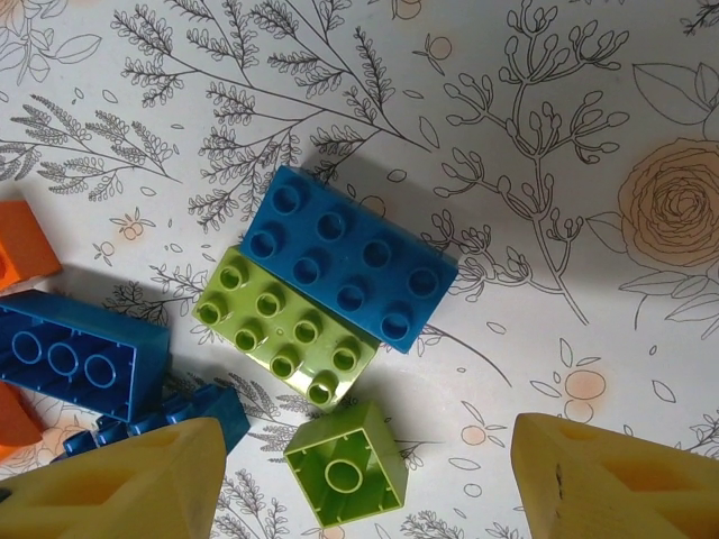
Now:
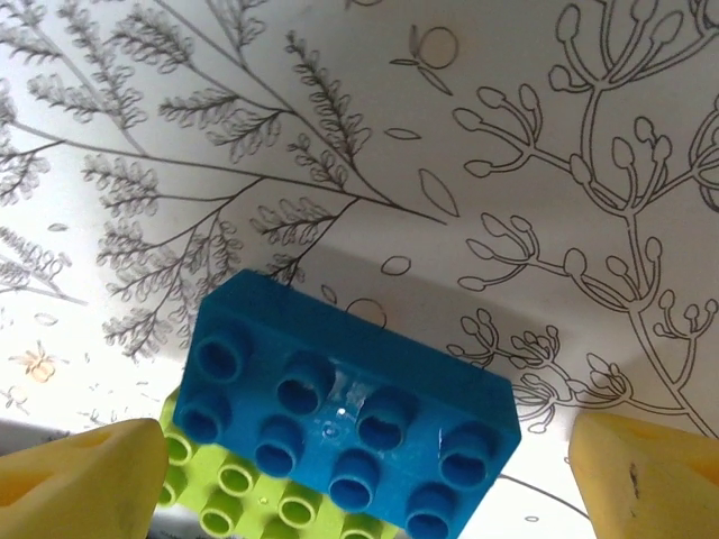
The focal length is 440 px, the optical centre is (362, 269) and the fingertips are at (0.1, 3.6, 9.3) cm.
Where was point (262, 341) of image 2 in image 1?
[314, 194]
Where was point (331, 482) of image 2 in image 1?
[339, 290]
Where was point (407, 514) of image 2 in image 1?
[382, 317]
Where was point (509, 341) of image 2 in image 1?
[460, 233]
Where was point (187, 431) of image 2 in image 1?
[251, 251]
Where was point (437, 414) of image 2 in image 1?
[412, 254]
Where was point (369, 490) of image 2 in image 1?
[362, 296]
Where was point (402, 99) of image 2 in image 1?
[416, 74]
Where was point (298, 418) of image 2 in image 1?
[326, 243]
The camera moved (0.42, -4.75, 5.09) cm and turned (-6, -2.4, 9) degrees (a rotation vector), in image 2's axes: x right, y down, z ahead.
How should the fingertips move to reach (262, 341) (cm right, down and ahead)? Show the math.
Match in image 1: (314, 194)
Lens distortion: small
With the camera's turn undone = (314, 194) rotated by (6, 2.4, -9) degrees = (317, 153)
Parallax in y = 153 − 341 = -188 px
Pixels from centre = 153 − 269 = -116 px
Depth = (focal length × move down − pixels from centre × move ahead) ÷ parallax = (440 × (-4.75) − (-116) × 5.09) ÷ (-188) = (-2090 − (-590.44)) ÷ (-188) = -1499.56 ÷ (-188) = 8.0 cm
Right of the camera = (x − centre x) × depth ÷ focal length = (262 − 362) × 8.0 ÷ 440 = -1.8 cm
Down from the camera = (y − centre y) × depth ÷ focal length = (341 − 269) × 8.0 ÷ 440 = 1.3 cm
From the fingertips = (right, down, depth) − fingertips = (-1.8, 1.3, 8.0) − (0.1, 3.6, 9.3) = (-1.9, -2.3, -1.3) cm
If I closed now, would that point be between the fingertips? no
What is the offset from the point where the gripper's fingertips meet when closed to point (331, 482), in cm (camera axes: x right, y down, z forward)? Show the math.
Match in image 1: (339, 290)
Lens distortion: small
With the camera's turn undone = (339, 290) rotated by (6, 2.4, -9) degrees = (357, 246)
Parallax in y = 246 − 482 = -236 px
Pixels from centre = 246 − 269 = -23 px
Depth = (focal length × move down − pixels from centre × move ahead) ÷ parallax = (440 × (-4.75) − (-23) × 5.09) ÷ (-236) = (-2090 − (-117.07)) ÷ (-236) = -1972.93 ÷ (-236) = 8.4 cm
Right of the camera = (x − centre x) × depth ÷ focal length = (331 − 362) × 8.4 ÷ 440 = -0.6 cm
Down from the camera = (y − centre y) × depth ÷ focal length = (482 − 269) × 8.4 ÷ 440 = 4.1 cm
From the fingertips = (right, down, depth) − fingertips = (-0.6, 4.1, 8.4) − (0.1, 3.6, 9.3) = (-0.7, 0.5, -0.9) cm
If I closed now, would that point be between the fingertips? yes
